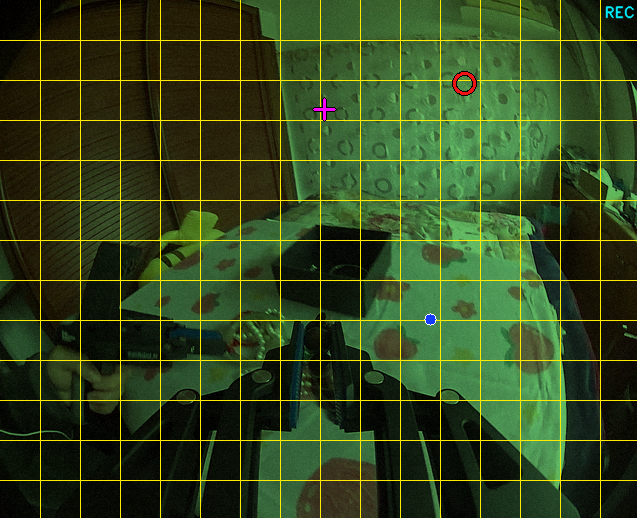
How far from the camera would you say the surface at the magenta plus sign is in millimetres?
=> 1896
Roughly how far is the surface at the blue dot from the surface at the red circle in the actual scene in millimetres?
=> 2025
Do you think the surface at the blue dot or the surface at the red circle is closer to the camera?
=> surface at the blue dot
